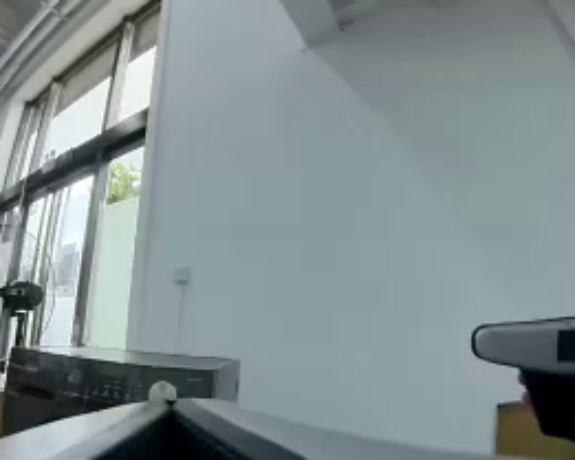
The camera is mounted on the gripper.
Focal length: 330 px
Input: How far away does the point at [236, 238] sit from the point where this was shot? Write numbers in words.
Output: one hundred fifty-nine centimetres
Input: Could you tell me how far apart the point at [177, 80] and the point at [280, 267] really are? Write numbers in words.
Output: one hundred fifty-two centimetres
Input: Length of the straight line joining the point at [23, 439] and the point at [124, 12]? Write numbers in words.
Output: four hundred fifty-seven centimetres
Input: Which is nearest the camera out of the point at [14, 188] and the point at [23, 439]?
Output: the point at [23, 439]
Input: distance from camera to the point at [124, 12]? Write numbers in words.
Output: three hundred twenty-eight centimetres
